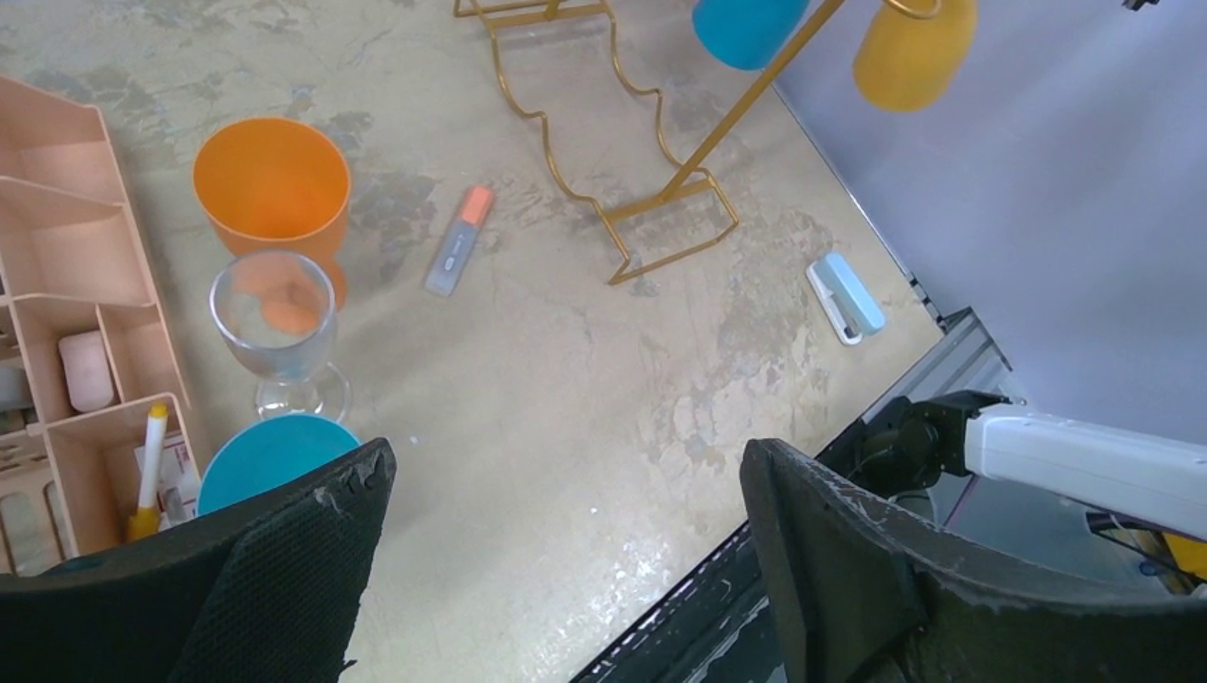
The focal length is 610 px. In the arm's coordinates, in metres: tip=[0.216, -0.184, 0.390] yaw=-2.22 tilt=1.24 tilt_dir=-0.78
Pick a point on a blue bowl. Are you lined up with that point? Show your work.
Blue bowl: pixel (286, 444)
Where the gripper would land if lowered vertically: (423, 548)
Gap right in the image ≈ -0.091 m
Gap up in the image ≈ 0.042 m
Image right, in the arm's axes = (cos(yaw), sin(yaw)) = (cos(-2.22), sin(-2.22)) = (-0.605, -0.797)
Image up, in the arm's axes = (-sin(yaw), cos(yaw)) = (0.797, -0.605)
Move = gap right · image right + gap up · image up = -0.091 · (-0.605, -0.797) + 0.042 · (0.797, -0.605) = (0.089, 0.047) m
Target = tip + move = (0.216, -0.184) + (0.089, 0.047) = (0.305, -0.137) m
Length of the move = √(0.089² + 0.047²) = 0.101 m
Lined up (within 0.02 m)? 0.101 ≥ 0.02, so no
